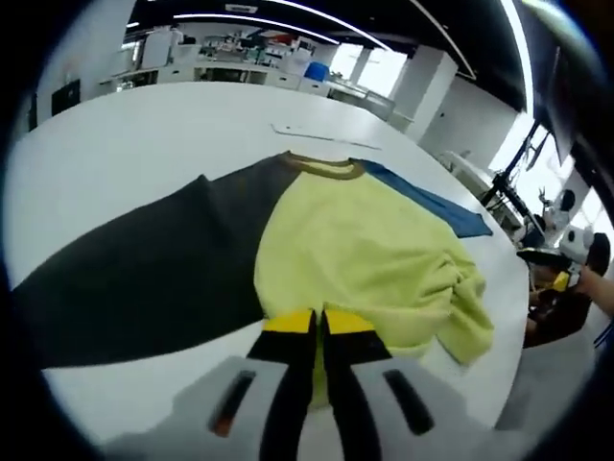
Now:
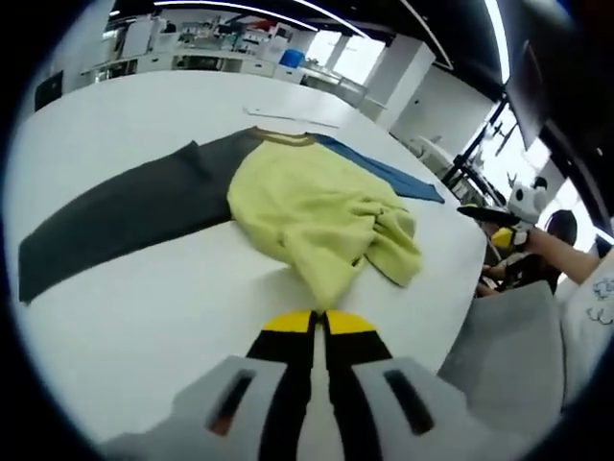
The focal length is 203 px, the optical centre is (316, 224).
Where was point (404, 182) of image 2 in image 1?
[458, 217]
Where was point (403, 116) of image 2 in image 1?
[430, 130]
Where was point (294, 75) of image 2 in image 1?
[320, 88]
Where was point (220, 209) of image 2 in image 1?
[244, 298]
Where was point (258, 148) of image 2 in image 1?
[295, 183]
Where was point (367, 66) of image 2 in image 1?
[391, 79]
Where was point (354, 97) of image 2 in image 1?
[382, 111]
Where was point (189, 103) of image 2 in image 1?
[205, 118]
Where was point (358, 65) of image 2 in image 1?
[382, 78]
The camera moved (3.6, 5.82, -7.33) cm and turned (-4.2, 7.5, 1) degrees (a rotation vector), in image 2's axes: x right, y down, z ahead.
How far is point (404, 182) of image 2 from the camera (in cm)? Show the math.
Same point in image 1: (458, 217)
Lens distortion: too large to triangulate
Estimated depth ≈ 48.1 cm
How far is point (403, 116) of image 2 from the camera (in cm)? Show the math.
Same point in image 1: (430, 130)
Lens distortion: too large to triangulate
Estimated depth ≈ 439.8 cm
